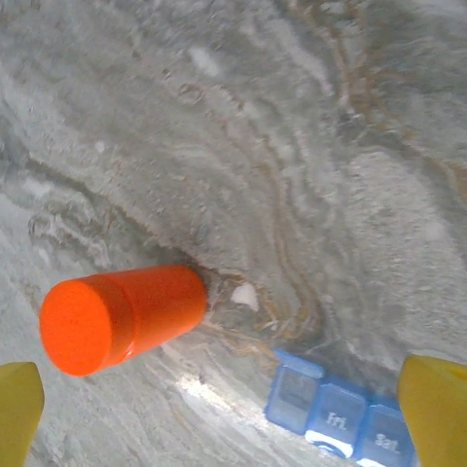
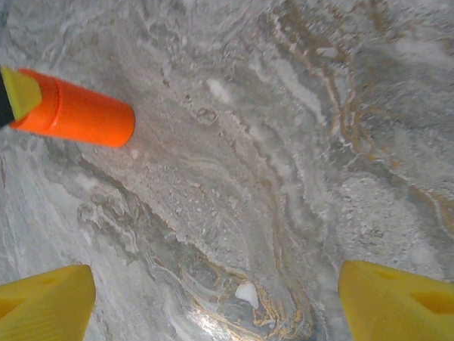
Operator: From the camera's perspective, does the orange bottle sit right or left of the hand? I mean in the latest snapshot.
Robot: left
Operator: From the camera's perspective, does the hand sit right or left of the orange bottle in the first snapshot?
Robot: right
